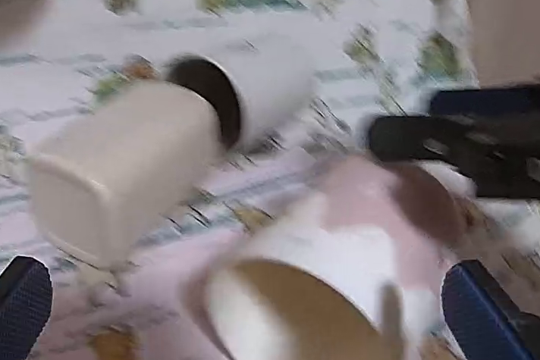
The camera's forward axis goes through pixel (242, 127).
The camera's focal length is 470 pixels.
- in camera coordinates (x right, y down, z forward), what is the position of the mug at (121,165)? use centimeters.
= (-5.9, 1.9, 22.0)
- Estimate where the small cup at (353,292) is relative to the camera in 3D, returning x, y, z in centimeters with axes x right, y down, z forward.
= (3.4, 5.1, 13.5)
